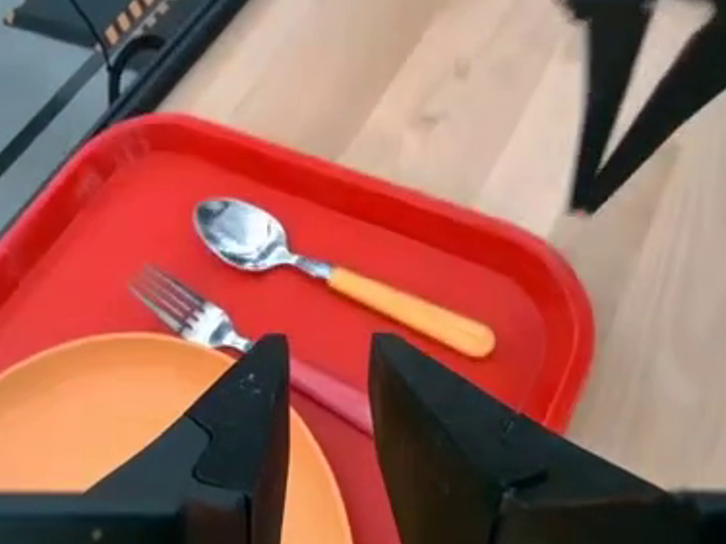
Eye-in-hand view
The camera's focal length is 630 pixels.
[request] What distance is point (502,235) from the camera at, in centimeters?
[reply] 36.6 centimeters
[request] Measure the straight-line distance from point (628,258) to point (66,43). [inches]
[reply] 84.3 inches
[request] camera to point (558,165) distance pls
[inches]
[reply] 16.4 inches
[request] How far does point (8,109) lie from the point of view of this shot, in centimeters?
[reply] 187.7 centimeters
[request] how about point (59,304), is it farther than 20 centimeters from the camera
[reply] Yes
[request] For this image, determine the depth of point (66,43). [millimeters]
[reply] 2005 millimeters
